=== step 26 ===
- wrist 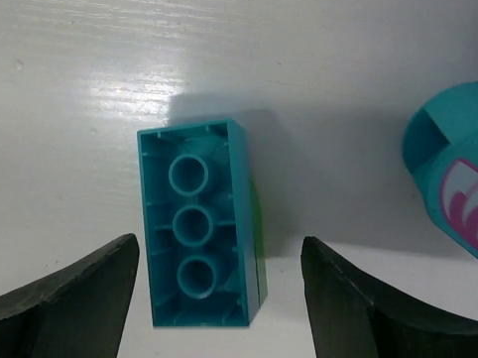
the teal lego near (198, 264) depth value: 129 mm.
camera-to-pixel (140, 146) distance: 122 mm.
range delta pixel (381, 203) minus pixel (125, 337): -62 mm.
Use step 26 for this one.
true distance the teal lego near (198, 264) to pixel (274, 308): 65 mm.
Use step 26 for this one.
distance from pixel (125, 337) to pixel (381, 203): 150 mm.
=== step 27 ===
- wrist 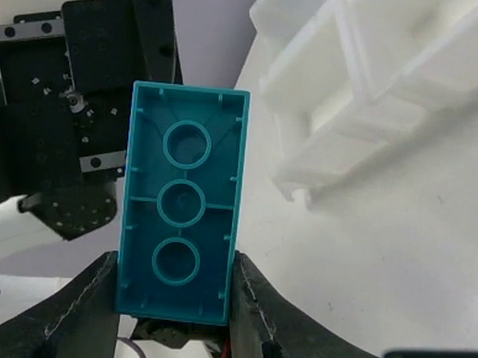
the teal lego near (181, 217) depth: 131 mm.
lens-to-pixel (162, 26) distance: 262 mm.
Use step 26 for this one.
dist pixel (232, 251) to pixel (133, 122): 59 mm.
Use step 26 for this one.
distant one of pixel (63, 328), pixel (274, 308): Pixel (274, 308).
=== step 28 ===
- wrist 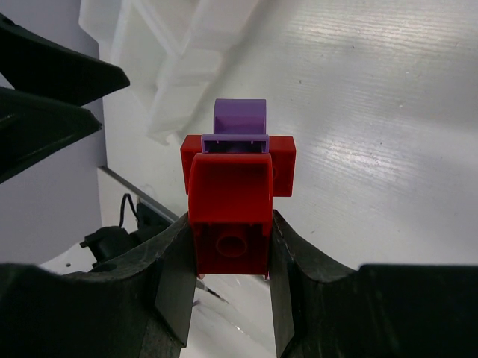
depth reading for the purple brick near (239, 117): 172 mm.
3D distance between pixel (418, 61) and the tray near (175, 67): 246 mm.
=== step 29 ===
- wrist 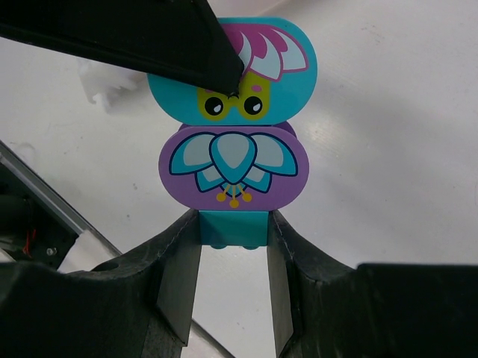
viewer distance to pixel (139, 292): 62 mm.
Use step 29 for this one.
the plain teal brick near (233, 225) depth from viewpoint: 134 mm.
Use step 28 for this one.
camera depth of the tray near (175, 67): 336 mm.
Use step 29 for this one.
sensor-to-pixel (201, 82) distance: 102 mm.
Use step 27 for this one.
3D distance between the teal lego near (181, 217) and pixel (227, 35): 702 mm.
